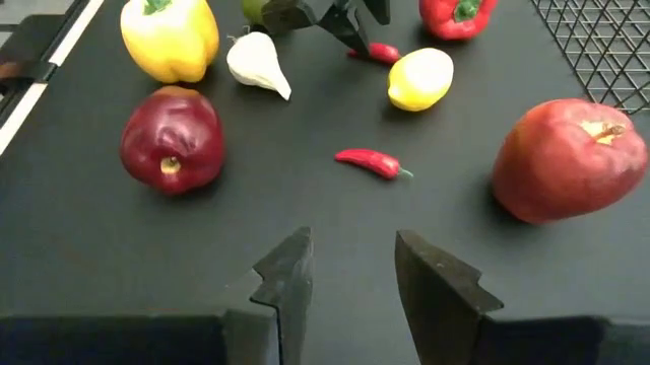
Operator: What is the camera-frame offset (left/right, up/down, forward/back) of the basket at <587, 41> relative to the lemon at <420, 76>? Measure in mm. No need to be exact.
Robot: right: 197 millimetres, then up: 61 millimetres, then forward: 70 millimetres
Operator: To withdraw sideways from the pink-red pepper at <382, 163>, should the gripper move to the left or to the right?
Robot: left
